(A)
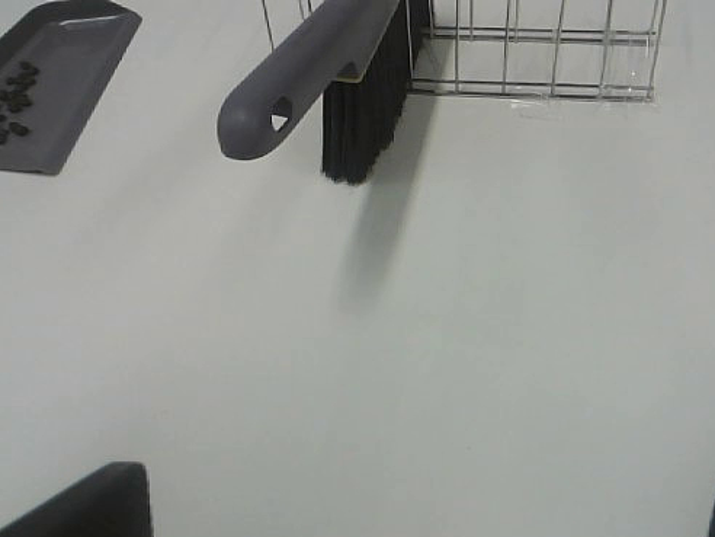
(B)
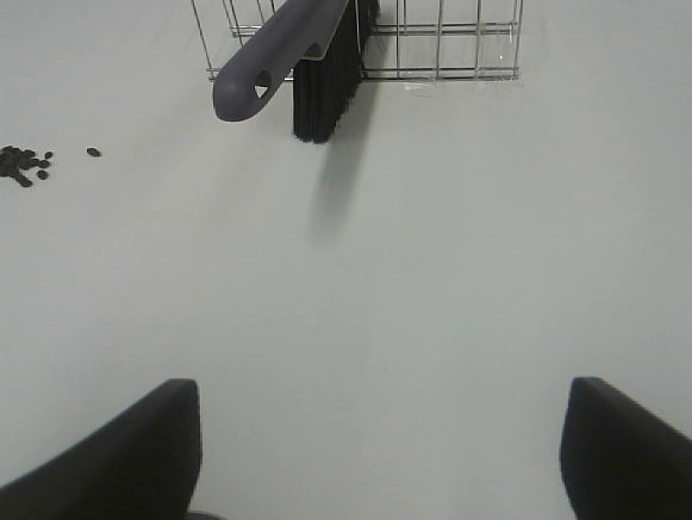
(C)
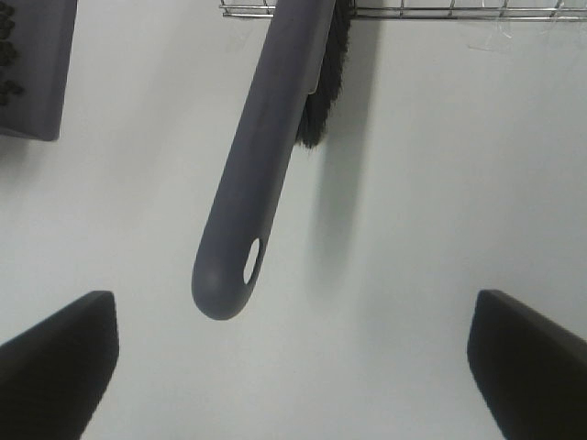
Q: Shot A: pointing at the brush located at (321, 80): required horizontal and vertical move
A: Go 4.9 cm left and 5.5 cm up.
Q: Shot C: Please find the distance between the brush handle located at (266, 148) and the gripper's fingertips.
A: approx 11.3 cm
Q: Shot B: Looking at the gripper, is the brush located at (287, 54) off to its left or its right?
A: Left, judging by the image.
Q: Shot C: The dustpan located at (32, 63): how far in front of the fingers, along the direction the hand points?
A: 33.5 cm along the approach axis.
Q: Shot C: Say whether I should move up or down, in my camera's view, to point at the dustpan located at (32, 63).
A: Move up in the image.
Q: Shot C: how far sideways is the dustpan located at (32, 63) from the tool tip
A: Around 22.6 cm left.
